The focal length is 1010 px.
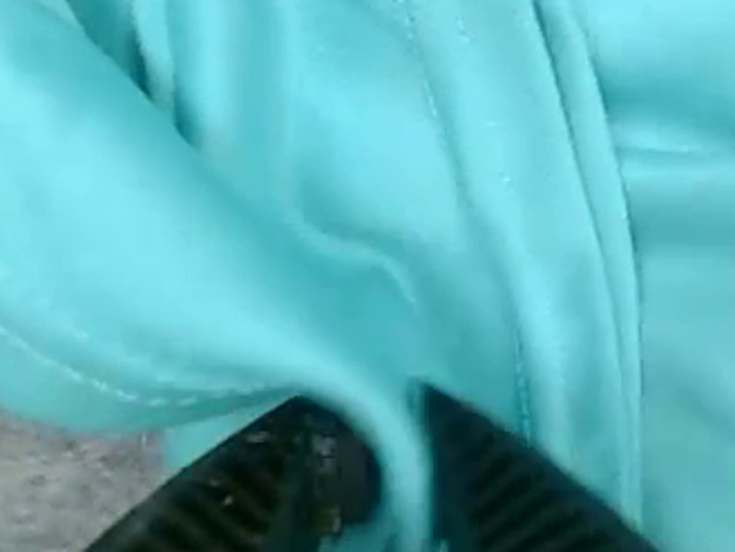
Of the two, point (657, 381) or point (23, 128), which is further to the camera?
point (657, 381)

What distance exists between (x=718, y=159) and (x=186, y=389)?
0.282ft

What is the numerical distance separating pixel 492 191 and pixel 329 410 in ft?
0.137

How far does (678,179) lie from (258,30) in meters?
0.066

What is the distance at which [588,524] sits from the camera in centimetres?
10.2

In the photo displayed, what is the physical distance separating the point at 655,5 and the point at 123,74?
2.96 inches

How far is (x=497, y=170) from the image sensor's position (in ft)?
0.481

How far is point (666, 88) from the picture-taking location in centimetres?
14.9

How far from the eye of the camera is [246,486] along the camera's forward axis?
0.363 ft

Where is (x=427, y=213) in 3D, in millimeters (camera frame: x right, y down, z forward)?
(9, -9, 149)

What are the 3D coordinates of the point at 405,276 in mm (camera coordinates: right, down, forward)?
(6, 0, 150)

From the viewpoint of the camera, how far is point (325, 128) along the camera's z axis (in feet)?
0.477

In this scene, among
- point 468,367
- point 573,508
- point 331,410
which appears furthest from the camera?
point 468,367

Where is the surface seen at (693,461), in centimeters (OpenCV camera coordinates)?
(5.5, 3.1, 16.8)

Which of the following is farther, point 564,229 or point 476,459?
point 564,229

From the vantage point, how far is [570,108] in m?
0.147

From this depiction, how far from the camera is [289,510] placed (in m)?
0.107

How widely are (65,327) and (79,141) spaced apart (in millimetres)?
25

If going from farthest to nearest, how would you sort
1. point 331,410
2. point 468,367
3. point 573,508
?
1. point 468,367
2. point 331,410
3. point 573,508

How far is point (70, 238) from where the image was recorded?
0.132 m

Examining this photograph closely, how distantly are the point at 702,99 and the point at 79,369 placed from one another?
0.320 feet

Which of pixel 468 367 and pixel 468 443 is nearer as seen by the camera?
pixel 468 443

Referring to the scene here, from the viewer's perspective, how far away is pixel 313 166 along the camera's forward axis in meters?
0.146
